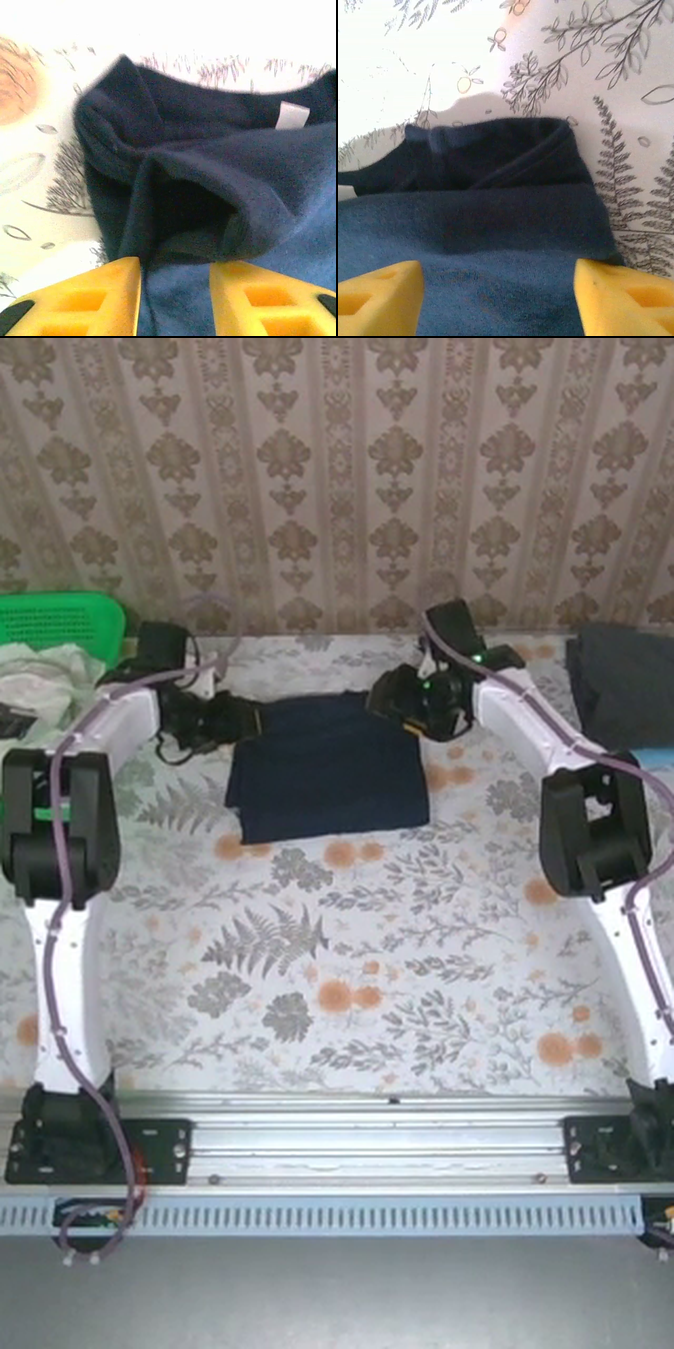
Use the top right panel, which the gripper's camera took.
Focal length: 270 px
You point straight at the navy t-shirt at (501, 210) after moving 1 mm to the right and 7 mm up.
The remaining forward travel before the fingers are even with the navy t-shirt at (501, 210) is 26 mm.
